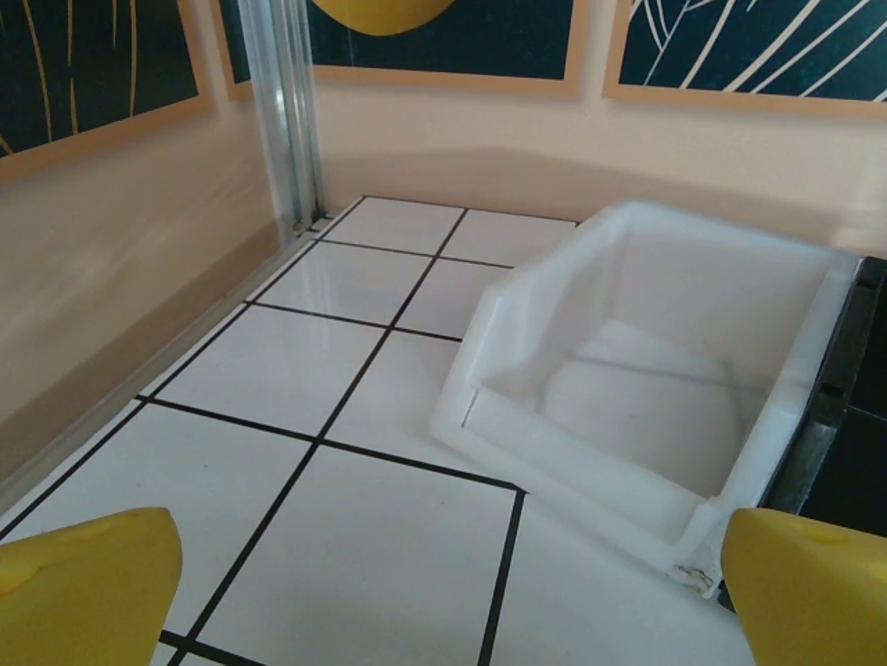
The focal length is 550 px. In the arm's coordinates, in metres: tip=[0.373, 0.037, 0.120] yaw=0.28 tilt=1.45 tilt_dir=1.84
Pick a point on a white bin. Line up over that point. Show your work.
White bin: pixel (632, 375)
Where the gripper would land: below the picture
Gap right in the picture: about 0.108 m
Gap up in the picture: about 0.185 m
Picture right, in the arm's axes = (cos(yaw), sin(yaw)) = (cos(0.28), sin(0.28)) = (0.961, 0.276)
Picture up, in the arm's axes = (-sin(yaw), cos(yaw)) = (-0.276, 0.961)
Move = gap right * picture right + gap up * picture up = 0.108 * (0.961, 0.276) + 0.185 * (-0.276, 0.961) = (0.053, 0.208) m
Target = tip + move = (0.373, 0.037) + (0.053, 0.208) = (0.426, 0.245) m
Length of the move = sqrt(0.053^2 + 0.208^2) = 0.215 m
Lined up before the move (within 0.02 m)? 0.215 >= 0.02, so no
